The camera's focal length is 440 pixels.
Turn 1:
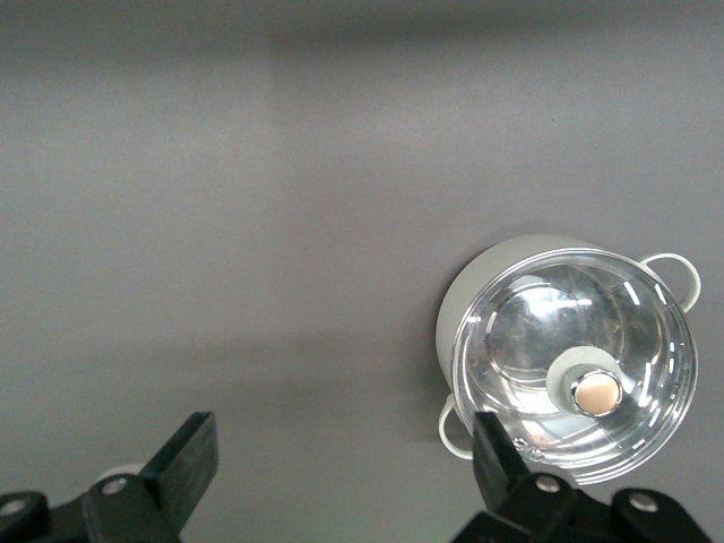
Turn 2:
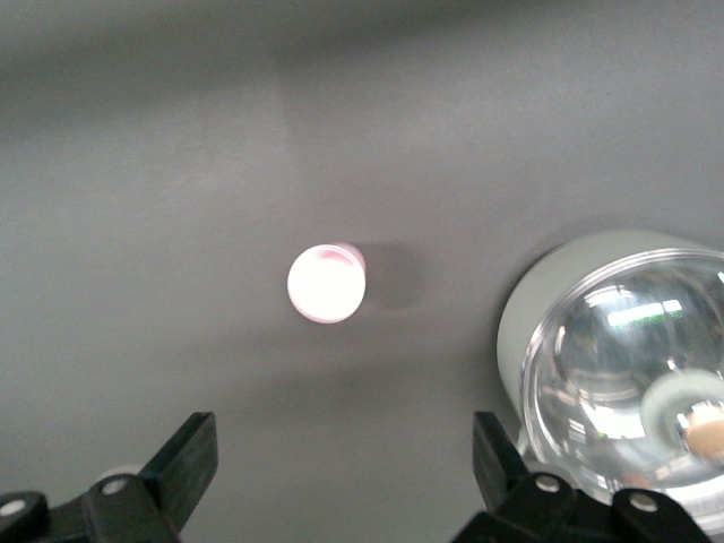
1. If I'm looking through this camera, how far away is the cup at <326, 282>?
46 cm.
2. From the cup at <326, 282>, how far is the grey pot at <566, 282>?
23 cm.
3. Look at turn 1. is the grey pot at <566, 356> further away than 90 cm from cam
No.
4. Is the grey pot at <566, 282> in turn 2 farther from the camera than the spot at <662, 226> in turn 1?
No.
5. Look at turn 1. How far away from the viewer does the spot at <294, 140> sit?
54 cm.
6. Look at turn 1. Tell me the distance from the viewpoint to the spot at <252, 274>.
57 cm.
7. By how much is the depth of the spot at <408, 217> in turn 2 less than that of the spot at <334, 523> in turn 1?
13 cm.
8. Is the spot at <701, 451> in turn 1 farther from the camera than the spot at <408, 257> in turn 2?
Yes.
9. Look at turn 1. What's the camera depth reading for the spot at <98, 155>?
55 cm.
